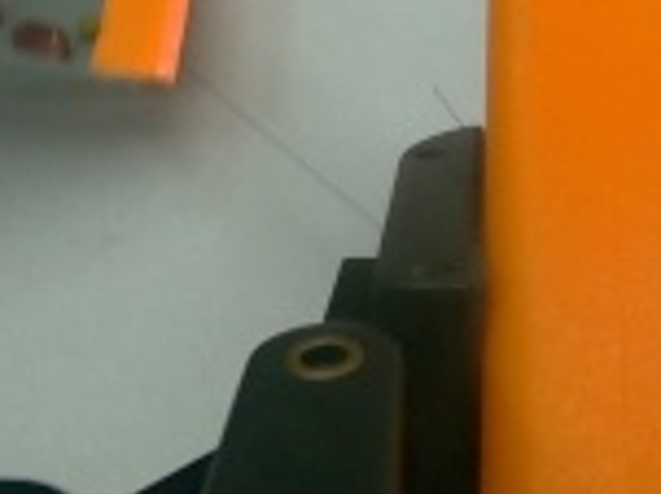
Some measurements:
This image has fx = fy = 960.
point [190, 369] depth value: 8 in
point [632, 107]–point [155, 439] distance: 5 in
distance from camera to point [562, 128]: 3 in
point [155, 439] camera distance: 8 in
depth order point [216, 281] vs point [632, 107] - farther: point [216, 281]
